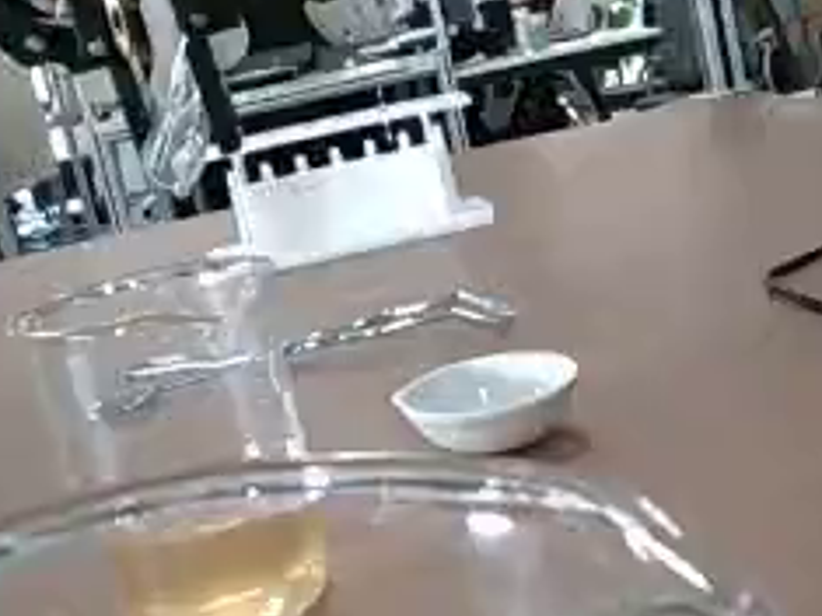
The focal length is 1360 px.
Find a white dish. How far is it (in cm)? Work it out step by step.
Pixel: (487, 404)
Endpoints: (404, 413), (572, 396)
Span in pixels = √((572 − 404)² + (413 − 396)²) = 169 px
Physical span ≈ 6.0 cm
Distance from the camera = focal length × physical span ÷ span in pixels = 1360 × 6.0 ÷ 169 = 48.3 cm
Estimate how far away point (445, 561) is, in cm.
18.9
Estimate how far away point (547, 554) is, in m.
0.191
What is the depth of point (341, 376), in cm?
65.5
